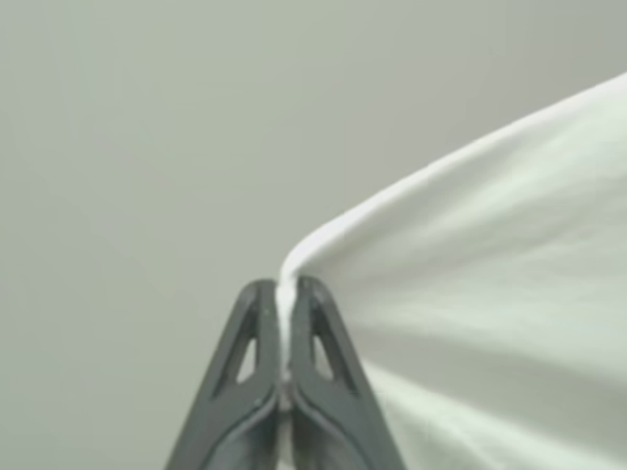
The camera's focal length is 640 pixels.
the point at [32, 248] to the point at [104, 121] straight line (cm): 13.6
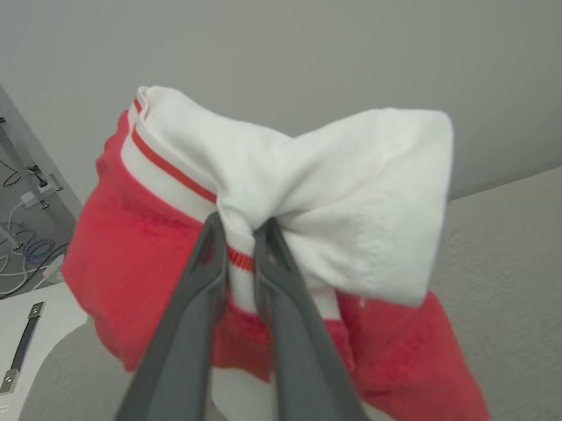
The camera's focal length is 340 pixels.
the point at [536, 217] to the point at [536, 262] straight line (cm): 7.3
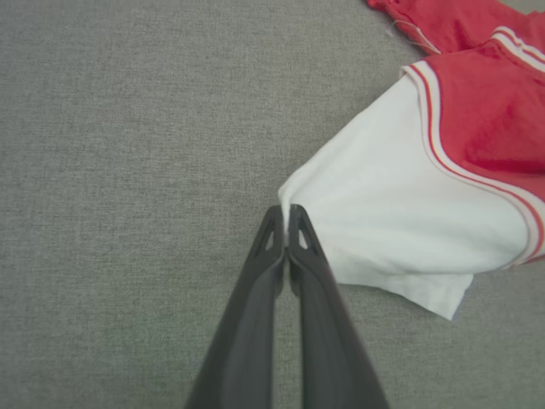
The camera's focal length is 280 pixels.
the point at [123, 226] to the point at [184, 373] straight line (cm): 7.6
